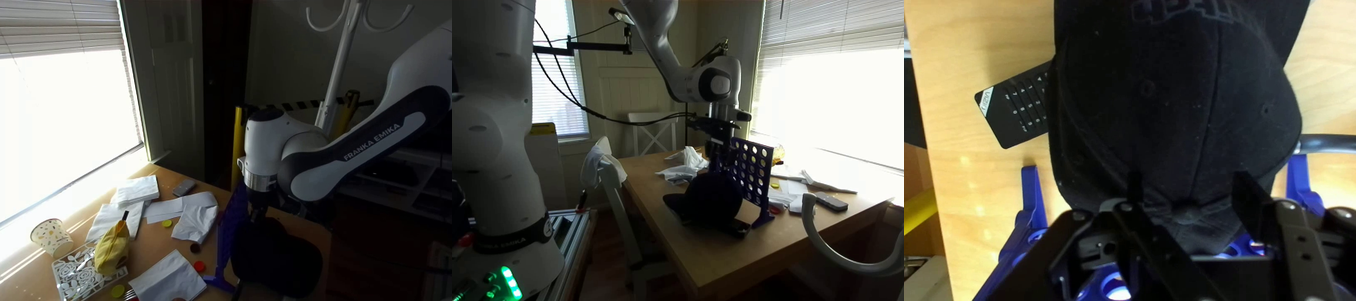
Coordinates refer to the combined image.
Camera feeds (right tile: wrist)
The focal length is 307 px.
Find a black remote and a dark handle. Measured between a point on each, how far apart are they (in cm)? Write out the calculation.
Black remote: pixel (1017, 104), depth: about 26.9 cm
Dark handle: pixel (1345, 143), depth: about 26.6 cm
Difference across the image: about 28.8 cm
Depth difference = 26.9 - 26.6 = 0.3 cm
Distance = sqrt(difference across the image^2 + depth difference^2) = sqrt(28.8^2 + 0.3^2) = 28.8 cm
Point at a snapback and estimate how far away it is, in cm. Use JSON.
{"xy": [1182, 104], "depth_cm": 15.7}
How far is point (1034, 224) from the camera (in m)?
0.294
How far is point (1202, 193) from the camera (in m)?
0.166
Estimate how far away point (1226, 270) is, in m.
0.091
